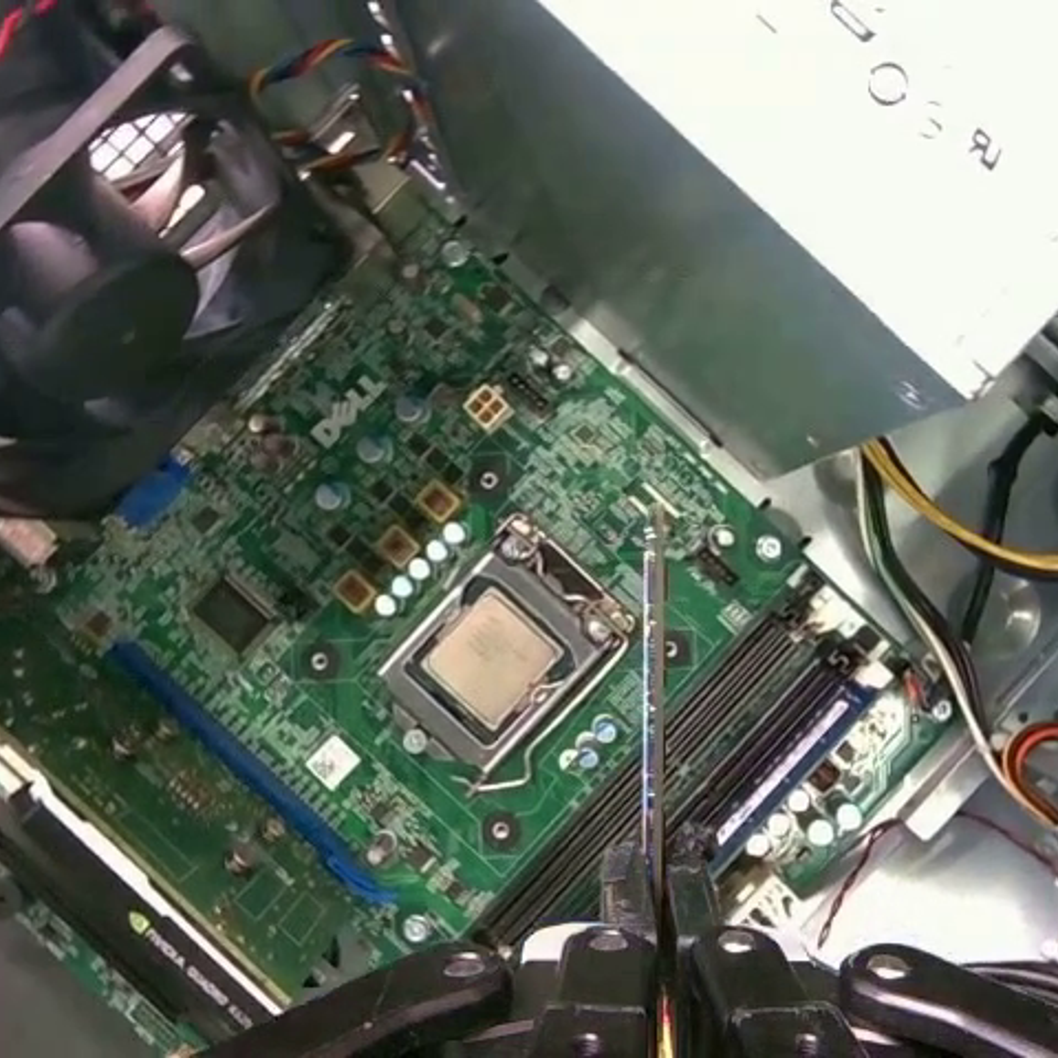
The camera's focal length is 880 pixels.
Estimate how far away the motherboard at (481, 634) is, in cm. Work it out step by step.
Physical size ~ 23.6 cm
Endpoints: (54, 908), (724, 479)
Size in the image = sqrt((724 - 54)**2 + (908 - 479)**2) = 796 px
Depth = focal length * physical size / size in the image = 880 * 23.6 / 796 = 26.1 cm
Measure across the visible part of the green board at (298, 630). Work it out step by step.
Physical size ~ 17.9 cm
Endpoints: (105, 828), (577, 346)
Size in the image = sqrt((577 - 105)**2 + (828 - 346)**2) = 675 px
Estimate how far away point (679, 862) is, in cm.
14.1
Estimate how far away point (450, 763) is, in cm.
26.5
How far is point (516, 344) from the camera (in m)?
0.269
